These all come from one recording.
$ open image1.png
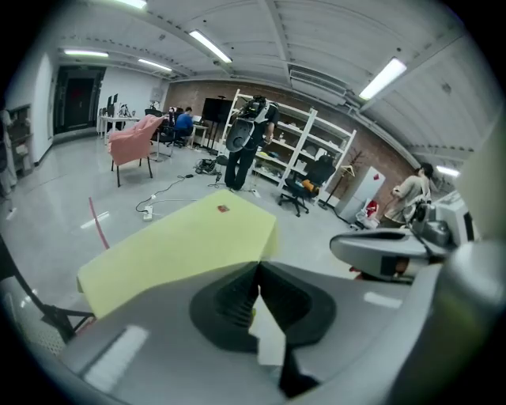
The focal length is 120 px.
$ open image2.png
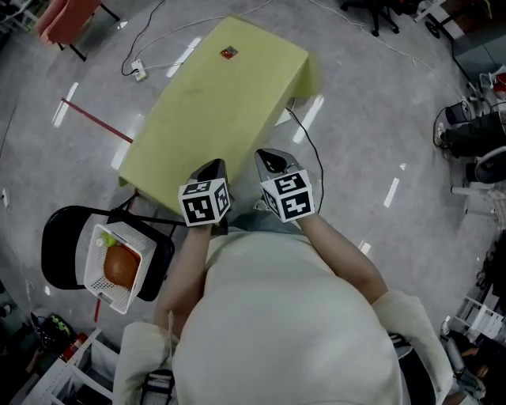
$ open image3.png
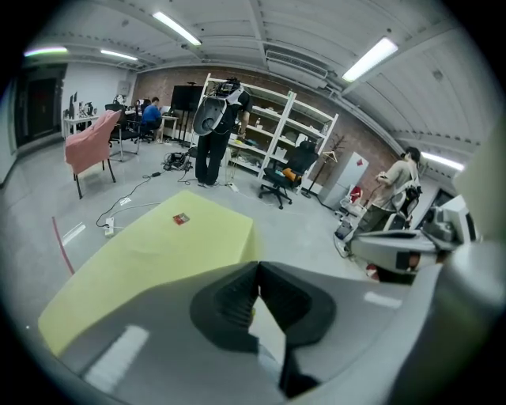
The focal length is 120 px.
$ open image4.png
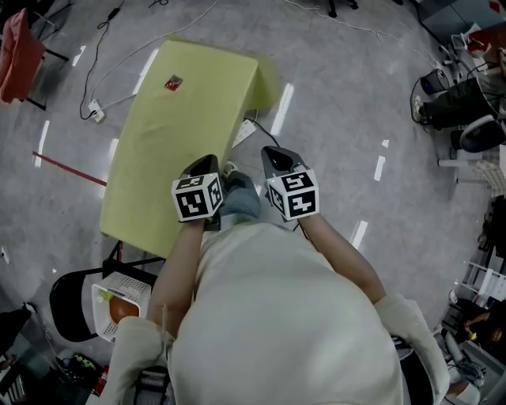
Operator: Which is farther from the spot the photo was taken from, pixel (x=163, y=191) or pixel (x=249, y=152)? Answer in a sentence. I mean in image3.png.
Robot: Comparing pixel (x=163, y=191) with pixel (x=249, y=152), the object at greater depth is pixel (x=249, y=152).
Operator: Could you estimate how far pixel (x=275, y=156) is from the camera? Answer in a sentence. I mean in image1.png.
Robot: In camera coordinates, pixel (x=275, y=156) has a depth of 2.82 m.
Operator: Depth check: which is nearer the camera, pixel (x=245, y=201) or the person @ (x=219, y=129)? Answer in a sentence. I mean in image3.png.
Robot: From the camera's viewpoint, the closer of pixel (x=245, y=201) and the person @ (x=219, y=129) is the person @ (x=219, y=129).
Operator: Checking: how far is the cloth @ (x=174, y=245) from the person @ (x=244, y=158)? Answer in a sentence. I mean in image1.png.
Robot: From the cloth @ (x=174, y=245) to the person @ (x=244, y=158) it is 1.49 m.
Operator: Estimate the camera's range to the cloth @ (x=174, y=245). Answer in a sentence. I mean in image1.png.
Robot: The cloth @ (x=174, y=245) is at a depth of 0.41 m.
